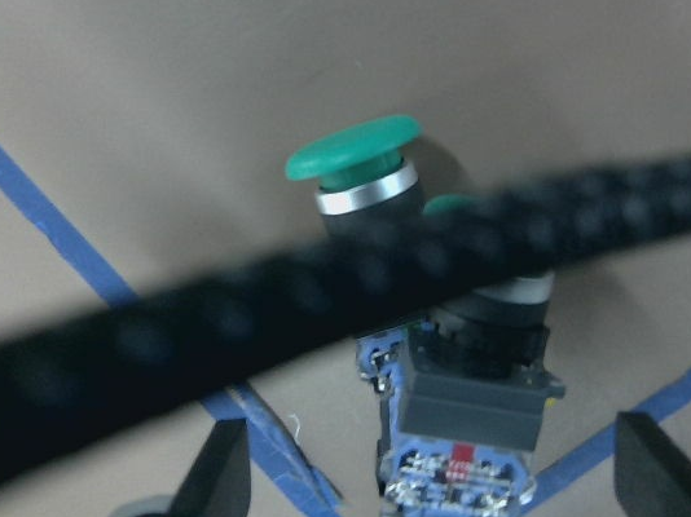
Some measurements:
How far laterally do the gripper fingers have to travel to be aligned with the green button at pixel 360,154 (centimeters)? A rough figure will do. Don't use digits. left two centimetres
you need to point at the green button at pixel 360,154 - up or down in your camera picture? up
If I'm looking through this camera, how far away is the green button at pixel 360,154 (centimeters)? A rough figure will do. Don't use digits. sixteen centimetres
